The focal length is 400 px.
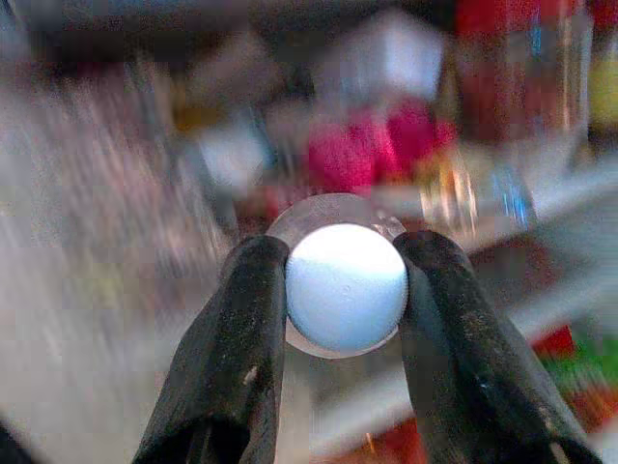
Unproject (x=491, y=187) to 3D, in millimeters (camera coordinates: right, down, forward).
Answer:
(118, -29, 259)

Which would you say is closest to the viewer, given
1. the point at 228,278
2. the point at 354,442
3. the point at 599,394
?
the point at 228,278

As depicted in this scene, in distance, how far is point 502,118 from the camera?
33.4 centimetres

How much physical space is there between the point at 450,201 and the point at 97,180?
197 millimetres

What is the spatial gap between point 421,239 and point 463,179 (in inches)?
7.46

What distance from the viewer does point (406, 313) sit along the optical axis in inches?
3.51

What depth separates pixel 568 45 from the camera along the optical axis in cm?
31.2

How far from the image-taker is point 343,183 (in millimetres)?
258

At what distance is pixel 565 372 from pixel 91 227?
0.579 meters

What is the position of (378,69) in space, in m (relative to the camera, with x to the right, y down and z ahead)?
(0.056, -0.138, 0.335)

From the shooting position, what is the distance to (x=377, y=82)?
34.3cm

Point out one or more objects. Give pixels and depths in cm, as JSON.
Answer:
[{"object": "round pale-white lid", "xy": [344, 285], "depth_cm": 8.6}]

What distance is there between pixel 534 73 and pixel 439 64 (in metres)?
0.076

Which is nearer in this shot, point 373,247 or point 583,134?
point 373,247

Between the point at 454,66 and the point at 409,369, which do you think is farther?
the point at 454,66

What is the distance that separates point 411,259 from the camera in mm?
86

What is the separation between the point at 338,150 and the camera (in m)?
0.275

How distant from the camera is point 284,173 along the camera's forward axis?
30.1cm
